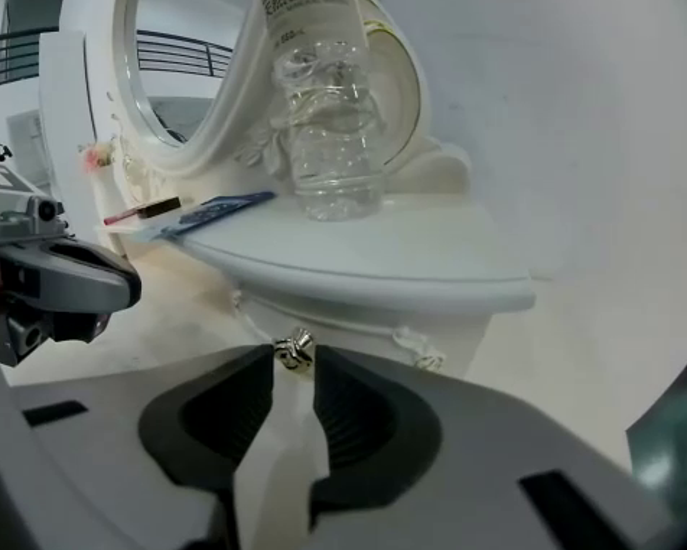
Q1. Verify: point column 384, row 244 has smaller depth from the camera than point column 375, row 94. (yes/no)
A1. yes

Q2. What's the camera's distance to point column 253, row 71? Round it. Say it as you would aloud.
A2. fifteen centimetres

Q3. What is the distance between the camera and point column 274, row 121? Round it. Say it as you would aloud.
A3. eighteen centimetres

Q4. I'd like to know which is nearer the camera: point column 295, row 282 or point column 197, row 247.
A4. point column 295, row 282

Q5. Need depth of point column 261, row 355 from the camera. Round it. Say it as you would aloud.
A5. ten centimetres

Q6. how far is it point column 384, row 244 to point column 253, row 71
Round it. Say it as you would aloud.
A6. twenty-two centimetres

